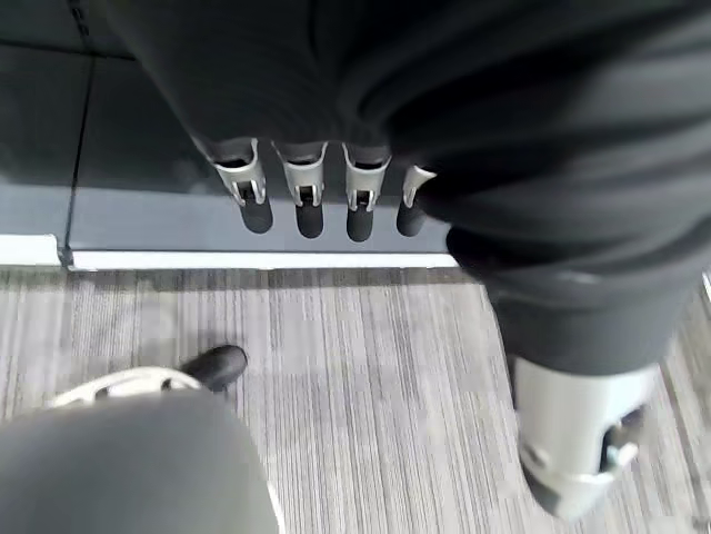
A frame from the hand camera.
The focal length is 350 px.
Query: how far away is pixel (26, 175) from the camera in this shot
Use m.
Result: Approximately 0.410 metres.
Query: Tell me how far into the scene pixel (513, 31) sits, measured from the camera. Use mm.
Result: Pixel (513, 31) sits about 41 millimetres away.
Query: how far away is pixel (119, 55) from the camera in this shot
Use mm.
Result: About 484 millimetres.
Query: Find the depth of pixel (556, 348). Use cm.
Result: Roughly 7.7 centimetres.
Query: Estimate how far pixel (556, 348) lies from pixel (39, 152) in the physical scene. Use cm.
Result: ~58.5 centimetres
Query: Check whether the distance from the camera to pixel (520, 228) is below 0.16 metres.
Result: yes
